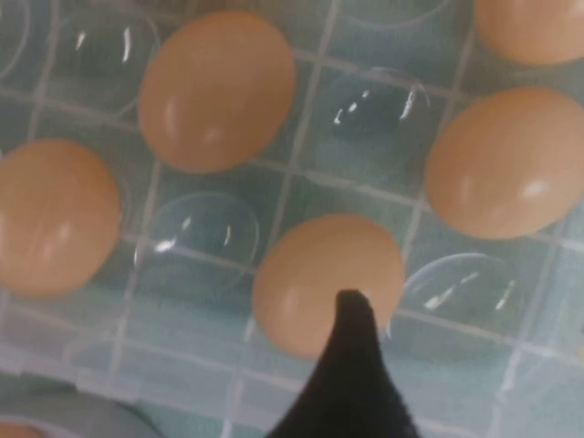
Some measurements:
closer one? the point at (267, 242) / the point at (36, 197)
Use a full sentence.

For the point at (267, 242) versus the point at (36, 197), closer to the camera is the point at (36, 197).

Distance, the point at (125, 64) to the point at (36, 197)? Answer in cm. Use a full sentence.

The direct distance between the point at (125, 64) and the point at (36, 197) works out to 6.5 centimetres.

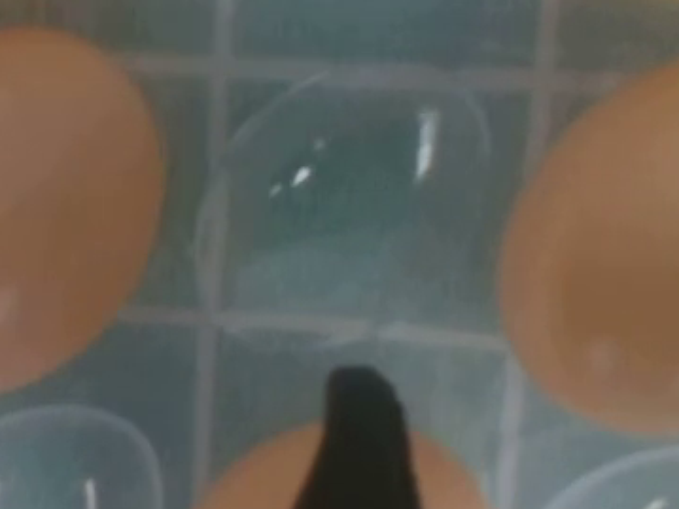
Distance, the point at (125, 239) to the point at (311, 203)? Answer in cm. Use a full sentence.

The direct distance between the point at (125, 239) and the point at (311, 203) works out to 3.4 centimetres.

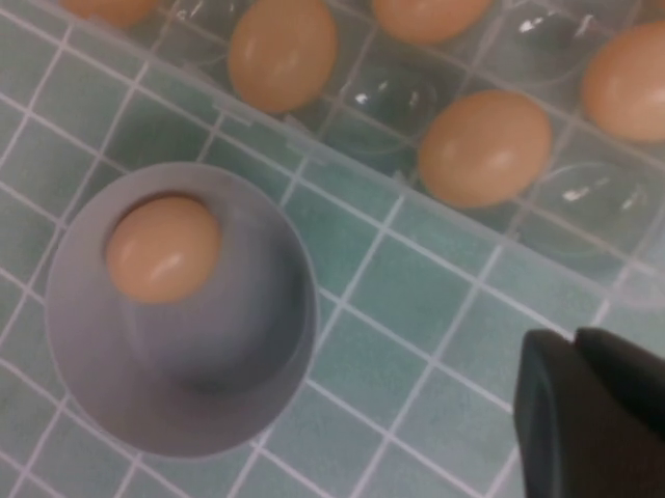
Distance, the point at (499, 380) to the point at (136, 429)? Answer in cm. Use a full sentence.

The direct distance between the point at (499, 380) and the point at (136, 429) works out to 16.0 centimetres.

